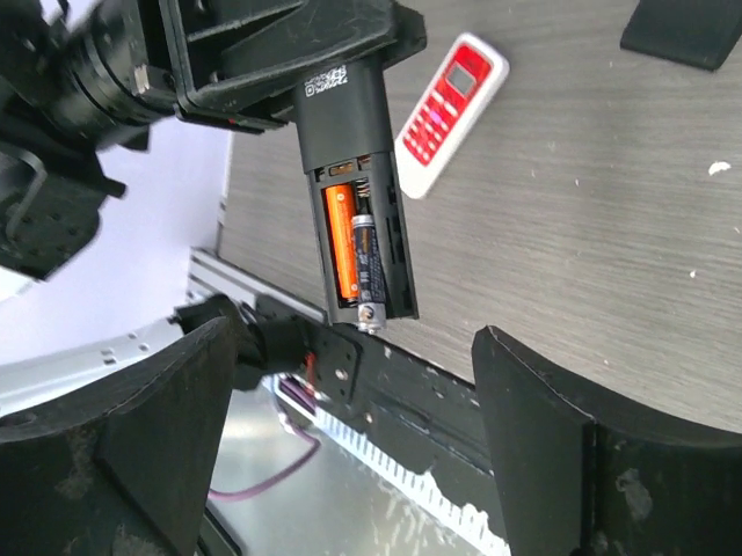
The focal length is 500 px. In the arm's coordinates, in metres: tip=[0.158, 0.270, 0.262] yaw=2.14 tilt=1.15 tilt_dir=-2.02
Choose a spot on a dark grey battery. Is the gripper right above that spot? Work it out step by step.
Dark grey battery: pixel (372, 319)
Spot straight below the gripper: (658, 310)
Error right in the image ≈ -0.022 m
Error up in the image ≈ 0.003 m
Image right, in the arm's axes = (cos(yaw), sin(yaw)) = (cos(2.14), sin(2.14)) = (-0.539, 0.842)
Image up, in the arm's axes = (-sin(yaw), cos(yaw)) = (-0.842, -0.539)
Move = error right * image right + error up * image up = -0.022 * (-0.539, 0.842) + 0.003 * (-0.842, -0.539) = (0.009, -0.020) m
New position = tip + move = (0.158, 0.270) + (0.009, -0.020) = (0.167, 0.250) m
Distance to move = sqrt(0.009^2 + (-0.020)^2) = 0.022 m
Lined up (within 0.02 m)? 0.022 >= 0.02, so no
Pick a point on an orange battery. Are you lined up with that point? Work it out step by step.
Orange battery: pixel (341, 209)
Spot straight below the gripper: (658, 310)
Error right in the image ≈ -0.031 m
Error up in the image ≈ 0.044 m
Image right, in the arm's axes = (cos(yaw), sin(yaw)) = (cos(2.14), sin(2.14)) = (-0.539, 0.842)
Image up, in the arm's axes = (-sin(yaw), cos(yaw)) = (-0.842, -0.539)
Move = error right * image right + error up * image up = -0.031 * (-0.539, 0.842) + 0.044 * (-0.842, -0.539) = (-0.020, -0.050) m
New position = tip + move = (0.158, 0.270) + (-0.020, -0.050) = (0.138, 0.220) m
Distance to move = sqrt((-0.020)^2 + (-0.050)^2) = 0.054 m
Lined up (within 0.02 m)? 0.054 >= 0.02, so no
